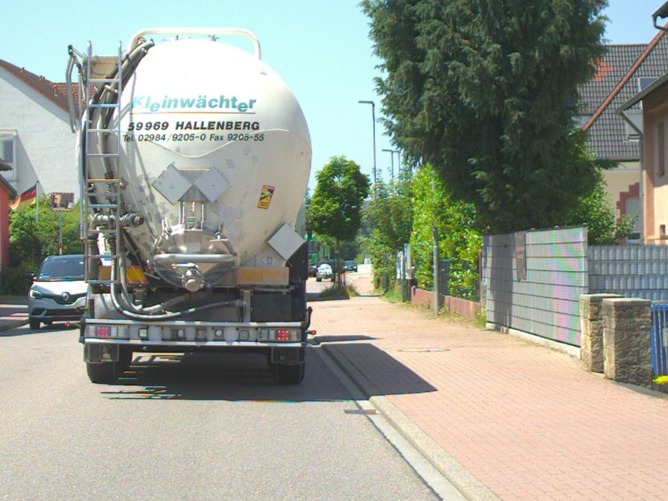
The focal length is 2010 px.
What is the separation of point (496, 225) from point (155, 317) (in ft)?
61.8

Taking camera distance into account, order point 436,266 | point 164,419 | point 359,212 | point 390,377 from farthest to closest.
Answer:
point 359,212 → point 436,266 → point 390,377 → point 164,419

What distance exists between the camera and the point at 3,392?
21.8m

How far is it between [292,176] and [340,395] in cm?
243

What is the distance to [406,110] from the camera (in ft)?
117

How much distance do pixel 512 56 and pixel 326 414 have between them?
1488 cm

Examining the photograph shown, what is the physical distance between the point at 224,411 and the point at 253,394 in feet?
7.04

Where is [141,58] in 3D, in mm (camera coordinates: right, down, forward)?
(-1981, -1964, 20675)

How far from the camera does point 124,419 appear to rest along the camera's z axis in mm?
18313

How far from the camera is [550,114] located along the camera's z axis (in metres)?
33.5

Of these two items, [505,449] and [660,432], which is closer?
[505,449]

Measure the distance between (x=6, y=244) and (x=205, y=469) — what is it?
56143 mm

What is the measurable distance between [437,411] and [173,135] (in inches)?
154

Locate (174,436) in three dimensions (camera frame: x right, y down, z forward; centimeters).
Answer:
(-132, 153, 1657)

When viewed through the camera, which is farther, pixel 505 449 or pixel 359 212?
pixel 359 212

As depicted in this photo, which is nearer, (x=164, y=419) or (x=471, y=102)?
(x=164, y=419)

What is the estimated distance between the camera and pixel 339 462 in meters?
14.7

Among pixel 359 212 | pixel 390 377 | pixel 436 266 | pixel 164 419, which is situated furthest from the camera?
pixel 359 212

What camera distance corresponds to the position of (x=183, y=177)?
20318 millimetres

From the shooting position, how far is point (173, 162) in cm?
2042

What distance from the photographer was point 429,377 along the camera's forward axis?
78.6ft

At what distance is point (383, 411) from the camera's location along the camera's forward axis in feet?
65.5

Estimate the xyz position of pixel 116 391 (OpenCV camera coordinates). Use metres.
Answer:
(-2.34, 1.50, 21.51)
